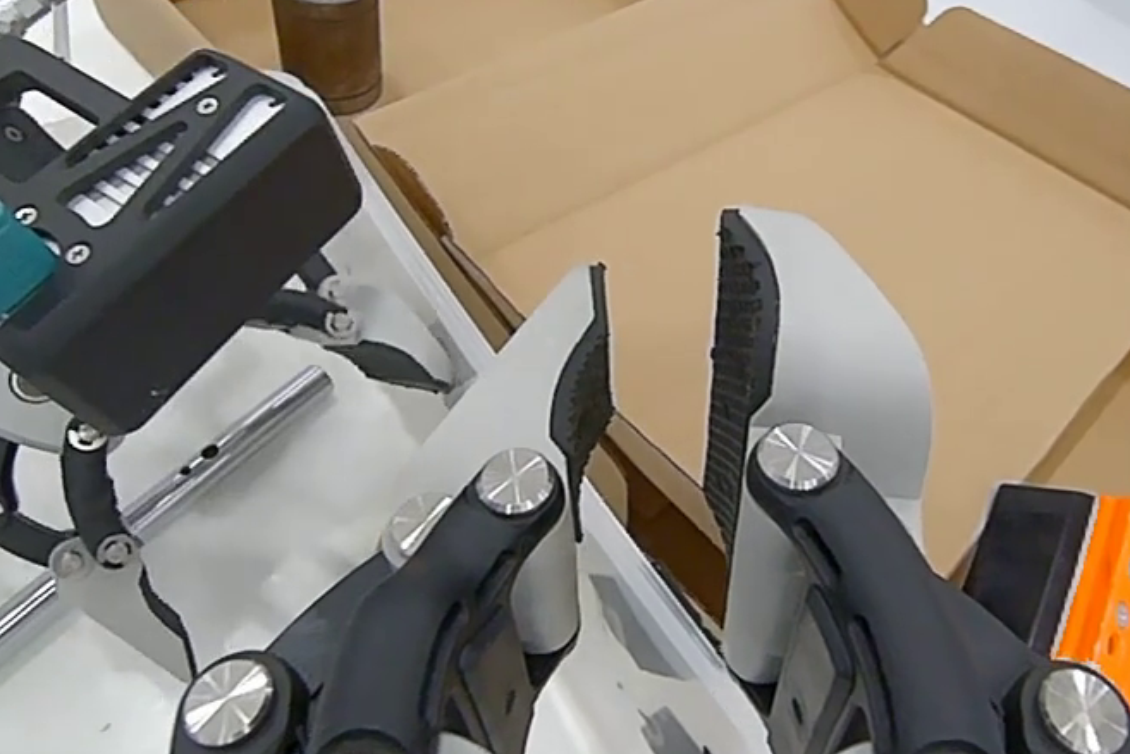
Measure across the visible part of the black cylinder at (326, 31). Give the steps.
Physical size ≈ 4.9 cm
Edge pixels: (276, 35), (380, 28)
Size in the image = √((380 − 276)² + (35 − 28)²) = 104 px
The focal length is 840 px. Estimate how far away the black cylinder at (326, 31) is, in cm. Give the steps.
Depth = focal length × physical size ÷ size in the image = 840 × 4.9 ÷ 104 = 39.6 cm
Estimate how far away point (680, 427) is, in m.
0.297
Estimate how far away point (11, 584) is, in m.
0.274
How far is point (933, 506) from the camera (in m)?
0.287
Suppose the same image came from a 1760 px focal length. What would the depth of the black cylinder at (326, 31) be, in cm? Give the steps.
Depth = focal length × physical size ÷ size in the image = 1760 × 4.9 ÷ 104 = 82.9 cm
